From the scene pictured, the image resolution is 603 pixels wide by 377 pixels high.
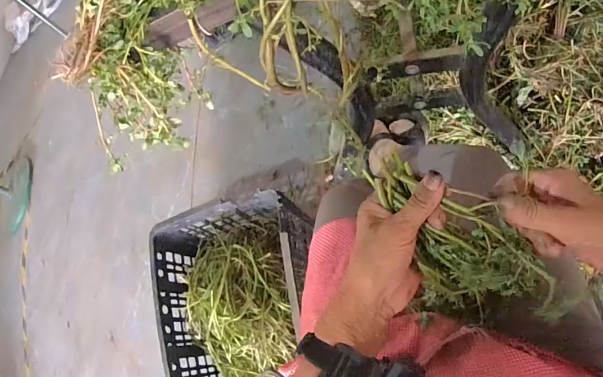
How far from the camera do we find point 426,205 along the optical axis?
298mm

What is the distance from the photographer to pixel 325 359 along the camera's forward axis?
11.46 inches

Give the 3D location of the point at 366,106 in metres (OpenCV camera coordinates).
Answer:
(0.113, -0.153, 0.727)

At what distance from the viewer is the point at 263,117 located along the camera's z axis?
51.36 inches

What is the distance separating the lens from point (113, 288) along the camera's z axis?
1.371 m

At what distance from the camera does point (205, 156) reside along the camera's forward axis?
1360 millimetres

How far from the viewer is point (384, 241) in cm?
30.1

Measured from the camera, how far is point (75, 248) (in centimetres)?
156.6

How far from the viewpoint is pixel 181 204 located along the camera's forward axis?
4.283 ft

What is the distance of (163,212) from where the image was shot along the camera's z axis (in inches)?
52.53

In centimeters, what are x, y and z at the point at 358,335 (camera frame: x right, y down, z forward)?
(4.3, 11.5, 29.8)
